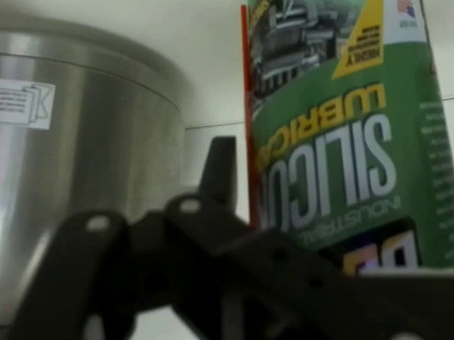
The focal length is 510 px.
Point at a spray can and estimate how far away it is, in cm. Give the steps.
Position in the image: (340, 76)
Edges: (246, 102), (436, 70)
Size in the image = sqrt((436 - 246)^2 + (102 - 70)^2) = 193 px
Real size ≈ 6.1 cm
Depth = focal length * real size / size in the image = 510 * 6.1 / 193 = 16.1 cm
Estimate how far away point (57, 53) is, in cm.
22.4
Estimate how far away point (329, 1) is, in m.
0.158
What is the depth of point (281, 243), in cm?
9.5
